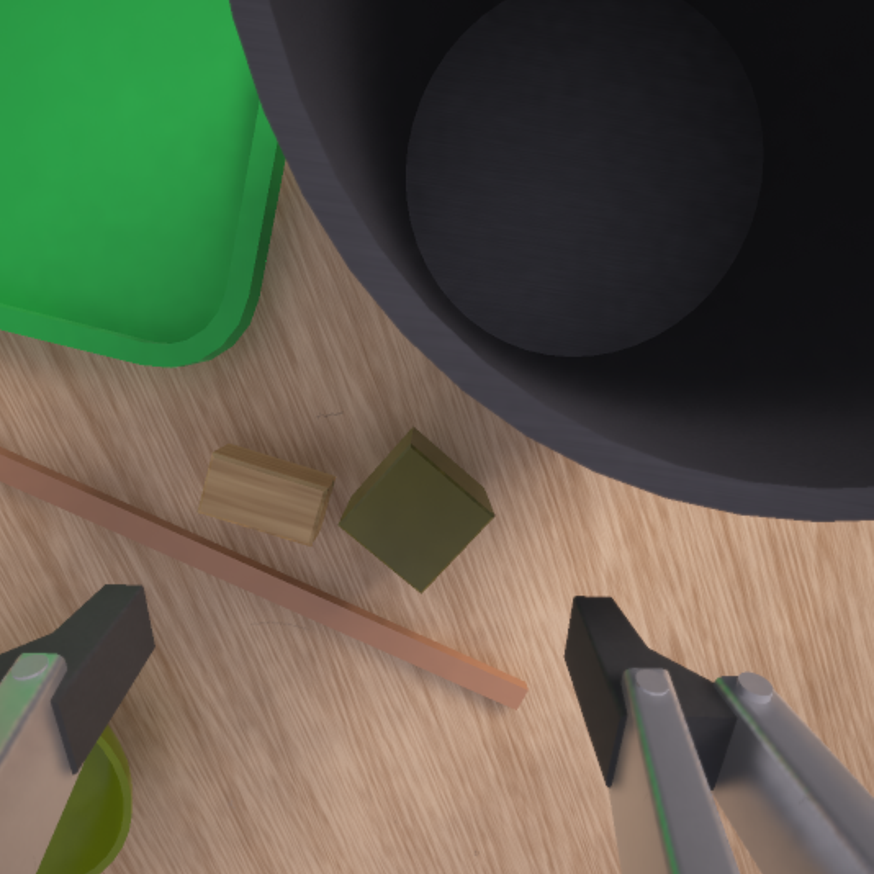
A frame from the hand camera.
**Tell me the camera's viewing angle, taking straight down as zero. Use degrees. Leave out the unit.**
10

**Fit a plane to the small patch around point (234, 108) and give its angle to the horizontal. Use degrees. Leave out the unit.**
0

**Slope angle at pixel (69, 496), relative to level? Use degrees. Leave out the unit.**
1

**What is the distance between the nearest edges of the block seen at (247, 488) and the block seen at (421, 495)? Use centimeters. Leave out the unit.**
0.7

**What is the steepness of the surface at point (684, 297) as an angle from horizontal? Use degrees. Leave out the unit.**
0

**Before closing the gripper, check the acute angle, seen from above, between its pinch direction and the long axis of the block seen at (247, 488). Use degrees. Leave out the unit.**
16

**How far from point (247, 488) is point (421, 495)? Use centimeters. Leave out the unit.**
5.9

